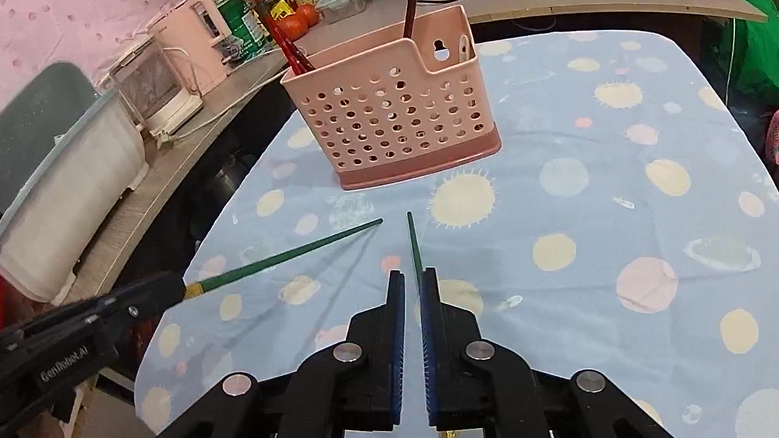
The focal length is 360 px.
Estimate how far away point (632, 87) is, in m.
0.368
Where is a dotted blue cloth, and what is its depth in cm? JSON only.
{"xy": [625, 239], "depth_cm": 24.1}
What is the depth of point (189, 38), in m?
0.678
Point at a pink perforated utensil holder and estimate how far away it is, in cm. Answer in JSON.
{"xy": [392, 107], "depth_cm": 32.8}
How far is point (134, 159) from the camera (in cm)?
50.0
